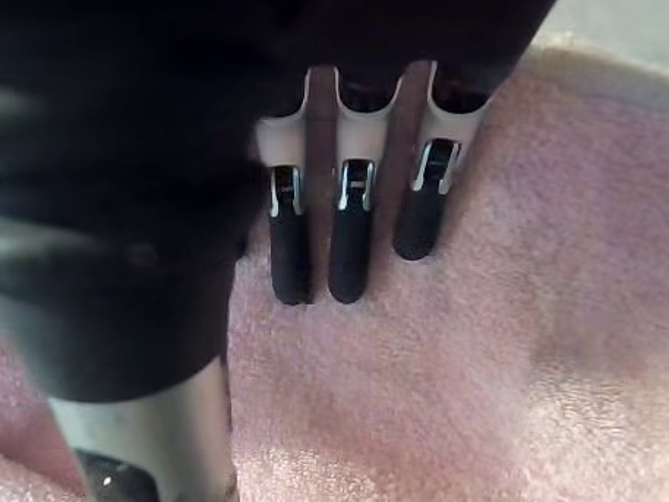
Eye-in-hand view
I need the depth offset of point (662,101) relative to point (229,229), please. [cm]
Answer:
7.6 centimeters
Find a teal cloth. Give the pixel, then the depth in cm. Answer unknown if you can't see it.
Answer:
unknown
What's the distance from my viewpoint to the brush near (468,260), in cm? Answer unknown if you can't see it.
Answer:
unknown
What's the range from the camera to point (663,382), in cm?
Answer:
15.4 centimeters
